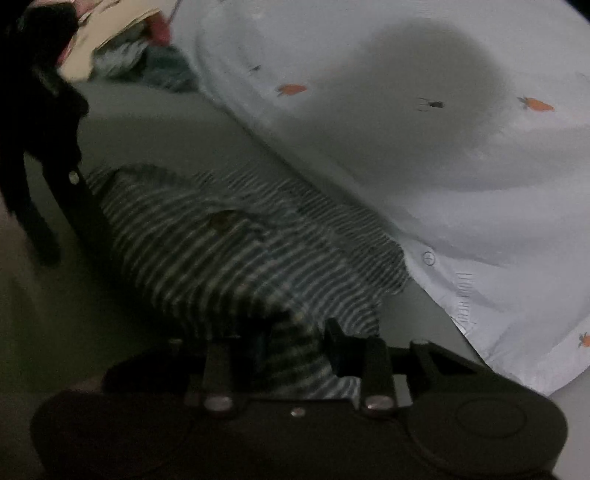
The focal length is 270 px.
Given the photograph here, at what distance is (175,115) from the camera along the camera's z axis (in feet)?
1.597

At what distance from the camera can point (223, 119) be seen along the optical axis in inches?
23.08

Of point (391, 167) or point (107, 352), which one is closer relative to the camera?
point (107, 352)

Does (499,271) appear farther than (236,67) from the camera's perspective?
No

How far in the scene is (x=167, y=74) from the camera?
19.64 inches

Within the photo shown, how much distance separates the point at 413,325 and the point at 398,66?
429 mm

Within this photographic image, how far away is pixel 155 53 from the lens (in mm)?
440

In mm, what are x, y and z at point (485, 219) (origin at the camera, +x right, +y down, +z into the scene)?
(309, -62, 380)

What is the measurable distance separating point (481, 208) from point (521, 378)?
13.81 inches

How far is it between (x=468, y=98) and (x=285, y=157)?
1.235ft

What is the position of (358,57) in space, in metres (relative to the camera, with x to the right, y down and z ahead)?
(0.101, -0.351, 0.383)

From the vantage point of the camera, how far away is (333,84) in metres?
0.421

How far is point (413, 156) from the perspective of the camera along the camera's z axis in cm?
40.4

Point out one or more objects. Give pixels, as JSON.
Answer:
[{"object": "cardboard box", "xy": [110, 33]}]

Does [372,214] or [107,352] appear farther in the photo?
[372,214]

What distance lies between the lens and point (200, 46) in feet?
1.799

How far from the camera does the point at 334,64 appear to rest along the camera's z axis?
40.7 cm

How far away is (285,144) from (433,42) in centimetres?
36.0
